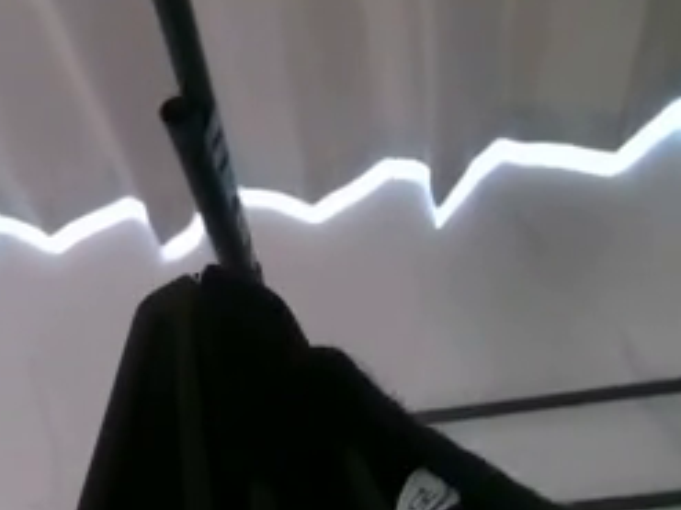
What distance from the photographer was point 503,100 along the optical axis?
54.06 inches

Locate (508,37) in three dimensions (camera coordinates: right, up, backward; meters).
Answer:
(0.210, 0.284, -1.304)

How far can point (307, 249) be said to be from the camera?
136.1 centimetres

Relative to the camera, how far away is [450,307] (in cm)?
130.4

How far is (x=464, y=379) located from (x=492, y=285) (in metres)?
0.145

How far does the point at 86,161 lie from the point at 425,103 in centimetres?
50.3

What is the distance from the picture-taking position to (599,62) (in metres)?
1.287

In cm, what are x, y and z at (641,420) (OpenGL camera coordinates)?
(36.0, -20.9, -121.3)

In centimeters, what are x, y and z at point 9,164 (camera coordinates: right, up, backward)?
(-50.1, 14.2, -132.3)

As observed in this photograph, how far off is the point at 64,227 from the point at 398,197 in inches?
20.29

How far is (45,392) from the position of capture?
1.257 meters

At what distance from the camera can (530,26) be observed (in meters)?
1.283

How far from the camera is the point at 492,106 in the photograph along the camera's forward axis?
1.380 metres

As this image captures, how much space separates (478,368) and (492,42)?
0.436 meters

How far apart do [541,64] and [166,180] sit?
536 millimetres

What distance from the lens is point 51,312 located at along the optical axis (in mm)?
1323

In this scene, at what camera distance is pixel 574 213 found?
4.484ft

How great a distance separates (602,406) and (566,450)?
0.075 metres
